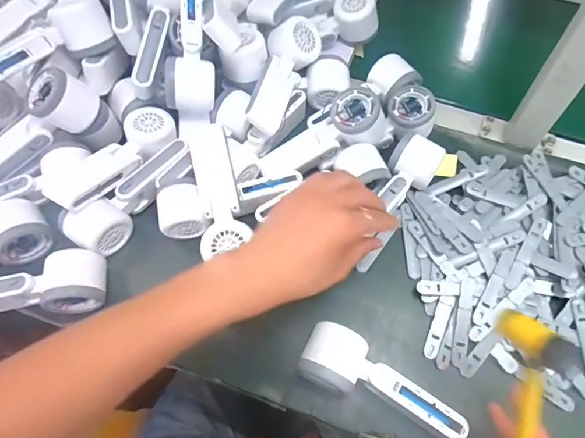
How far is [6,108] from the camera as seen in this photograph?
54.3 centimetres

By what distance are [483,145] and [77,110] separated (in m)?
0.514

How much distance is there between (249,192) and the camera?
49.6cm

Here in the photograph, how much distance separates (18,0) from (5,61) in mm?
139

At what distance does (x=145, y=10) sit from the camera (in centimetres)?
52.3

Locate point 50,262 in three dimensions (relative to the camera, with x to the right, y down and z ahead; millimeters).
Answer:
(-251, 46, 462)

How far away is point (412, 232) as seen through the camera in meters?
0.495

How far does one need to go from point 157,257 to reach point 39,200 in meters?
0.149

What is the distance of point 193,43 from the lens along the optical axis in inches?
19.29

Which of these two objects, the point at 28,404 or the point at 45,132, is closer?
the point at 28,404

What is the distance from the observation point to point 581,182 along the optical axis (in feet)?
1.655

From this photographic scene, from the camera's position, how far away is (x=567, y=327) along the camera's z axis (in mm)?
435

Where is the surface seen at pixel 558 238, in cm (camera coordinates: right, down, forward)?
(30.7, 2.3, 46.4)

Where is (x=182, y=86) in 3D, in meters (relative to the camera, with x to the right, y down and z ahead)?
(-0.124, -0.152, 0.499)

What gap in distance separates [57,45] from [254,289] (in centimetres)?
38.0

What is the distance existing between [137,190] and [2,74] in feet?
0.592

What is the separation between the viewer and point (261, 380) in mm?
474

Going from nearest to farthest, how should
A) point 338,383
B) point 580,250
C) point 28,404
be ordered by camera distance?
point 28,404, point 338,383, point 580,250

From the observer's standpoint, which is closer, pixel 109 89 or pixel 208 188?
pixel 208 188

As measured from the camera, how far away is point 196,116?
527mm

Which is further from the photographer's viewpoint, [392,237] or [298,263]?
[392,237]

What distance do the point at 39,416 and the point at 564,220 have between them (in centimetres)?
54.2

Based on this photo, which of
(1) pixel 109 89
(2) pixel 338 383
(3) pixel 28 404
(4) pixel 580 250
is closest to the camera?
(3) pixel 28 404
